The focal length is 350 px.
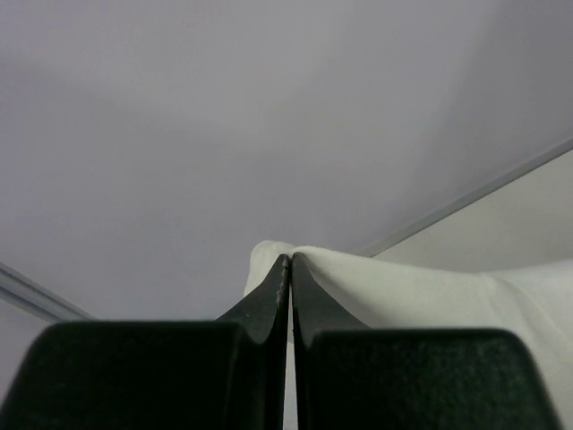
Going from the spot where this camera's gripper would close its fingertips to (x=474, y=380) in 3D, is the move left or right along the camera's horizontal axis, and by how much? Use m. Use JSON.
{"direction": "right", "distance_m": 0.018}

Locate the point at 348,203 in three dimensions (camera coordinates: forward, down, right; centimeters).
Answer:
(68.1, -2.5, 11.1)

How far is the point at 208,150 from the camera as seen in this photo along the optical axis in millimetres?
506

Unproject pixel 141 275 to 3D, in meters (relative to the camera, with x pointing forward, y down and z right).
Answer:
(0.610, 0.103, -0.263)

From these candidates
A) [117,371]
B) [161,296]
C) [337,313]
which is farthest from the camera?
[161,296]

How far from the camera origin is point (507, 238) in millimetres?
700

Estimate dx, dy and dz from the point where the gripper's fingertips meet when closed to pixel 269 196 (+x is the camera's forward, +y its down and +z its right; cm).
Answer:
(45.1, -5.2, -3.7)

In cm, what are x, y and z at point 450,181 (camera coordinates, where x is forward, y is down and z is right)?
(75.2, -7.5, 34.3)

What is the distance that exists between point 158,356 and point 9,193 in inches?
21.34

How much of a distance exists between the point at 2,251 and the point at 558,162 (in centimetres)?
105.6

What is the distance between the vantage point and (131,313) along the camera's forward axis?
0.659 m

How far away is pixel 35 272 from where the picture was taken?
53.2 cm

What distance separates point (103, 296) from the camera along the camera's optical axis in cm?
60.9

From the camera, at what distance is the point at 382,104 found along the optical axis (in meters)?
0.565

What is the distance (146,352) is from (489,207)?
0.850m

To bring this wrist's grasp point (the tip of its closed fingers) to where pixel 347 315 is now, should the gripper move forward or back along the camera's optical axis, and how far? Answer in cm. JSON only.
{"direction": "back", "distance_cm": 6.4}

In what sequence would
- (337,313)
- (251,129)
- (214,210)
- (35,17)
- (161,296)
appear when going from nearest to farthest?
(337,313), (35,17), (251,129), (214,210), (161,296)

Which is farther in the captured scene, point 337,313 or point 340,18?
point 340,18

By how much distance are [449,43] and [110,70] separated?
48.3 centimetres

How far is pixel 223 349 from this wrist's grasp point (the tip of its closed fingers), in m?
0.117

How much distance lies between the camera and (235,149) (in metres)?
0.522

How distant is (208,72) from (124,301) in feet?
1.433

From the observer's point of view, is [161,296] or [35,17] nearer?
[35,17]

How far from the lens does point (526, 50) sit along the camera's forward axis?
600mm

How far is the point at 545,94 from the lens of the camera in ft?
2.252

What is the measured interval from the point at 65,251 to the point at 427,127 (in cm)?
63.4
